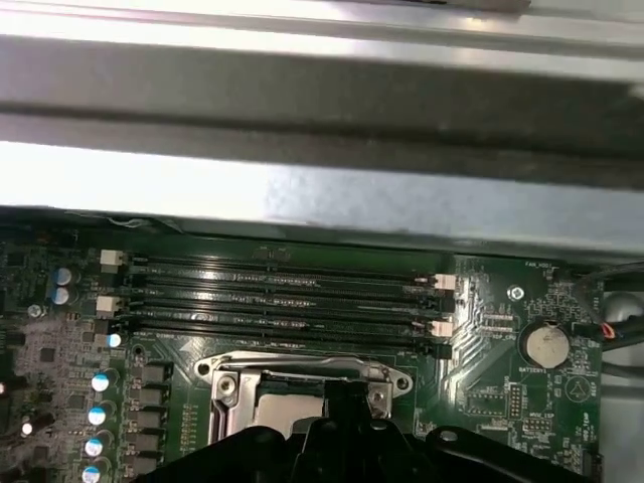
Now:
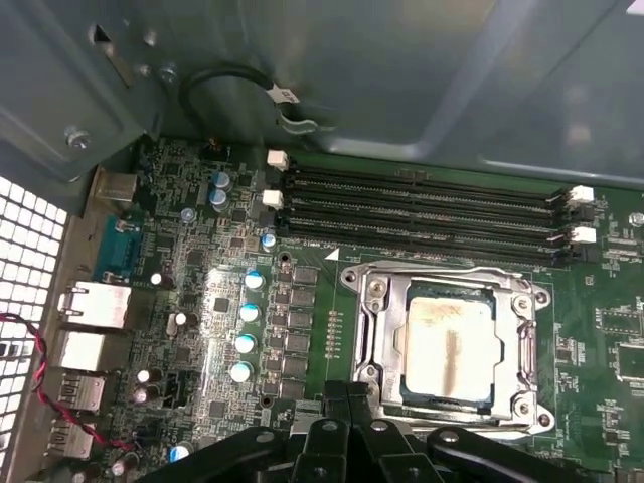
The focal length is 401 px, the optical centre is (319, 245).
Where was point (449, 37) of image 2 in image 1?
hidden
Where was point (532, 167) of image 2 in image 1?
[400, 244]
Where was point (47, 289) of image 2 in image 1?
out of view
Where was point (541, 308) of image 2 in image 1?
[402, 394]
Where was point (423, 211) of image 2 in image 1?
[280, 297]
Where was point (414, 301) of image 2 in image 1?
[263, 398]
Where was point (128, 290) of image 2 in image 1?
out of view
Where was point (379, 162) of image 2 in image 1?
[235, 242]
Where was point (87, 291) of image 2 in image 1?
out of view
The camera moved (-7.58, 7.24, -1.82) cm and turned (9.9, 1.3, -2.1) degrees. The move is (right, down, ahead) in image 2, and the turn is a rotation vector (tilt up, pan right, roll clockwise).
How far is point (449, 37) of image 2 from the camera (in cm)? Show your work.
Match in image 1: hidden, so can't triangulate
Depth by eye ≈ 12.9 cm
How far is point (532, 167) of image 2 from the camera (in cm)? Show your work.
Match in image 1: (400, 244)
Lens distortion: small
Without the rotation = (400, 244) rotated by (-9.9, -1.3, 2.1) degrees = (390, 317)
Disparity in y = 317 - 167 = 150 px
Pixels from centre = 317 - 245 = 72 px
Depth = (focal length * move down - pixels from centre * move ahead) / disparity = (401 * 7.24 - 72 * (-1.82)) / 150 = (2903.24 - (-131.04)) / 150 = 3034.28 / 150 = 20.2 cm
